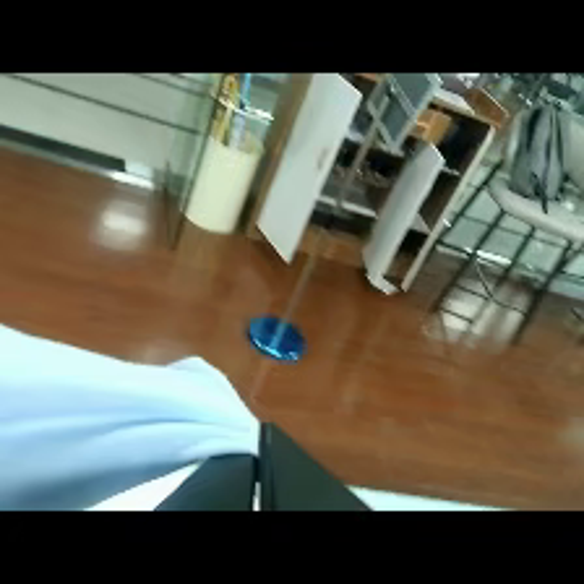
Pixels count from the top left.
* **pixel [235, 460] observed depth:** 16.3 centimeters
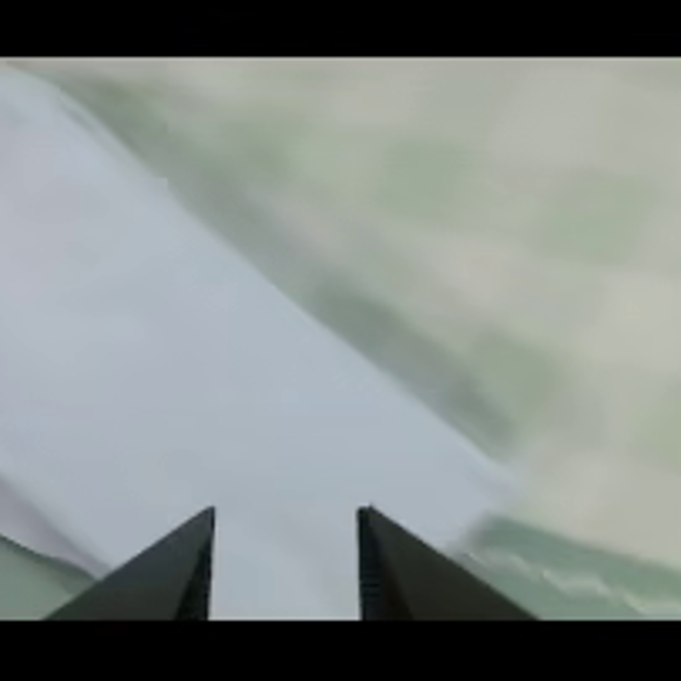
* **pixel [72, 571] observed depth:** 37.3 centimeters
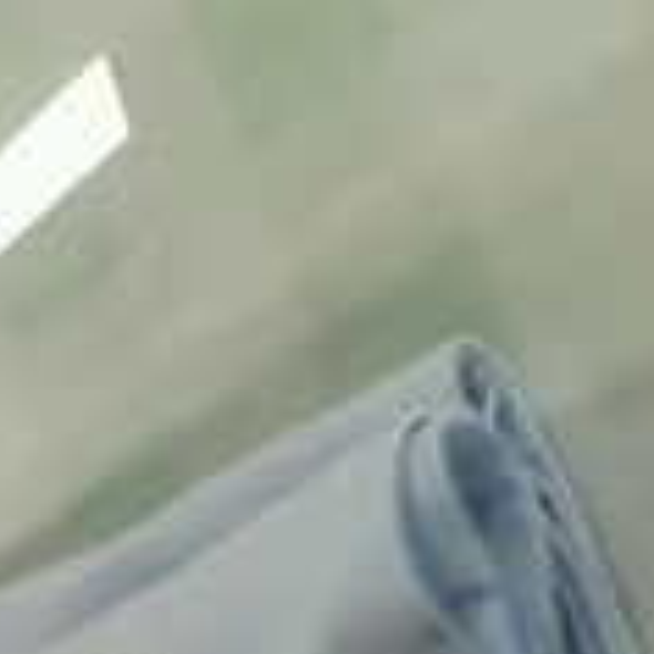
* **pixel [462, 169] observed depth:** 22.2 centimeters
